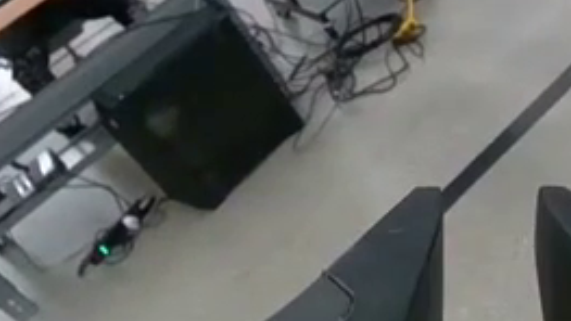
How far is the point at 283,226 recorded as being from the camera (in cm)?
215.0

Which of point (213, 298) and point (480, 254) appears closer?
point (480, 254)

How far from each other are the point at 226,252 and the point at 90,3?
0.97 meters

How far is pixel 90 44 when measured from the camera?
2.66 meters

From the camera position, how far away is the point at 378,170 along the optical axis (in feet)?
6.85

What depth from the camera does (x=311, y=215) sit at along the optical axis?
2117 millimetres

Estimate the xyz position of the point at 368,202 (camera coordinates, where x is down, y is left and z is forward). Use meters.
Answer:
(0.120, -0.240, 2.010)

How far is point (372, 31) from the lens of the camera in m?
2.68

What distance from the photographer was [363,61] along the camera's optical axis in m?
2.60

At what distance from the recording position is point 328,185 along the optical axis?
85.68 inches

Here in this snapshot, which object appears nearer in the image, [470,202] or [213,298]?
[470,202]

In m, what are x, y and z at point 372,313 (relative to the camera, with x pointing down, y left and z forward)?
(0.014, -0.008, 0.067)

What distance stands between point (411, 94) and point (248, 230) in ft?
2.21

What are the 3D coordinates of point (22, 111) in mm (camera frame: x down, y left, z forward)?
(-162, 810, 2426)

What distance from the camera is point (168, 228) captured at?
2510 mm

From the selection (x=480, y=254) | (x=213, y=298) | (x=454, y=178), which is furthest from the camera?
(x=213, y=298)

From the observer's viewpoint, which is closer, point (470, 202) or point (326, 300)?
point (326, 300)

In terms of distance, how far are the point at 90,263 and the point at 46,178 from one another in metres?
0.35

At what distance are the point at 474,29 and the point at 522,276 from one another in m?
1.12

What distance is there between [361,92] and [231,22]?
0.51 meters

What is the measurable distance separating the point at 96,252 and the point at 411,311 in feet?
8.61

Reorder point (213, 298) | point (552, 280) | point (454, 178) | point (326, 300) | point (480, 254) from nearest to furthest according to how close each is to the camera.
point (326, 300) → point (552, 280) → point (480, 254) → point (454, 178) → point (213, 298)

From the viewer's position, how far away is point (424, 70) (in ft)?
7.67
